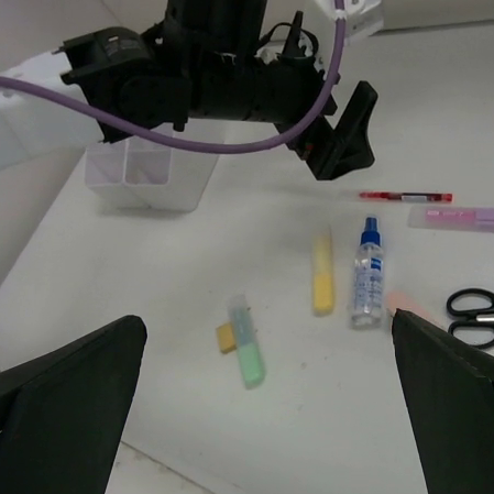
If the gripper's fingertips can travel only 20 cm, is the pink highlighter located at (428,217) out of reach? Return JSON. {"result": true}
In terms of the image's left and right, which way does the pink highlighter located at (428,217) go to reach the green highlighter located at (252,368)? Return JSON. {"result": "left"}
